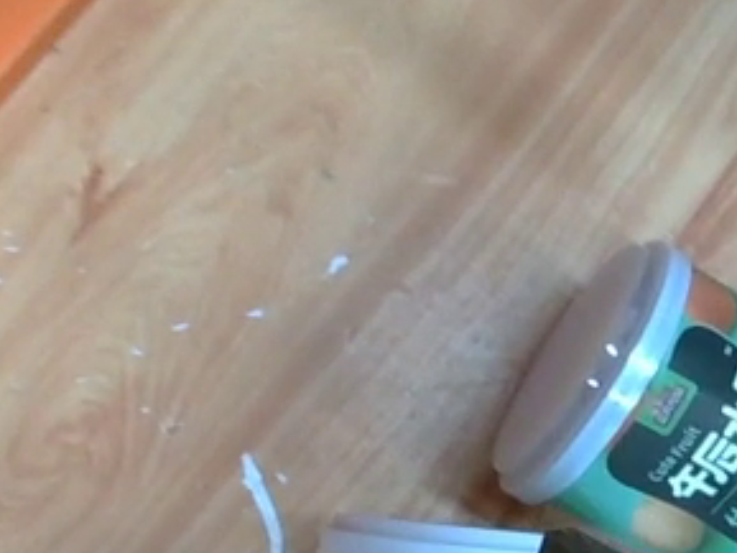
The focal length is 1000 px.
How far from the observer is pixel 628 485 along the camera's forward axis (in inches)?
8.51

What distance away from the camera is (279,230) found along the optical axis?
0.281 meters

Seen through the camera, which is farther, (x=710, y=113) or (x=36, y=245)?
(x=710, y=113)

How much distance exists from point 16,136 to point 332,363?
111 mm

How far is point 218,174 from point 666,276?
12.6 centimetres

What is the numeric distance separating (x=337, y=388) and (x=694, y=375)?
9.7 centimetres

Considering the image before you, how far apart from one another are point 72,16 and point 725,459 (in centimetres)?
20.9

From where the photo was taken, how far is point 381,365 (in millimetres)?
275

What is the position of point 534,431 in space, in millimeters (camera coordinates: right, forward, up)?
(37, 230, -36)

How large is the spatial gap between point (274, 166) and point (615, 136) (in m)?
0.096

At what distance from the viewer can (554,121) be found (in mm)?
294

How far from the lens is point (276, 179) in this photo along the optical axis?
285 millimetres

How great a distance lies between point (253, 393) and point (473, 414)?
0.197 feet

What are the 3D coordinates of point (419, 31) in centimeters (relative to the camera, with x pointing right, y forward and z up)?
(1.3, 29.7, 6.8)

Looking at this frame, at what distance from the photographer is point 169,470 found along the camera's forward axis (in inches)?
10.40

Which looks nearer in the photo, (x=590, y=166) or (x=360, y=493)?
(x=360, y=493)

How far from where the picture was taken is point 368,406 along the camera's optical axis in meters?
0.272

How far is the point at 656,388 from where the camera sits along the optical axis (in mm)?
211

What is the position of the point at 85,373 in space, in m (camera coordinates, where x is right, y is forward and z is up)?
(-0.078, 0.268, -0.026)

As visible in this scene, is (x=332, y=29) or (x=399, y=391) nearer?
(x=399, y=391)

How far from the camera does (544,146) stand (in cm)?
29.2
